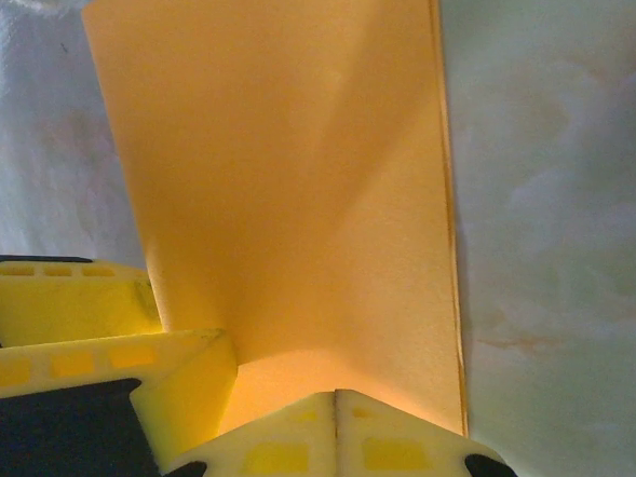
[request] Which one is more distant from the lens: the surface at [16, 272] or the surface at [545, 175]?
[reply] The surface at [16, 272].
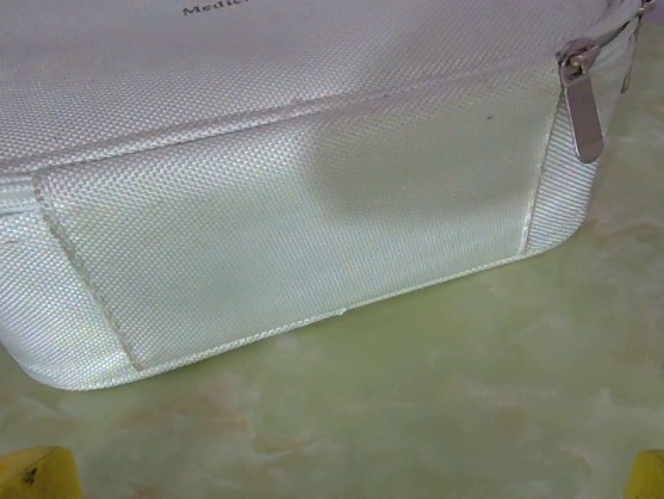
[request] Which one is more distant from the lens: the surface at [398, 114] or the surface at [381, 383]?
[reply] The surface at [381, 383].
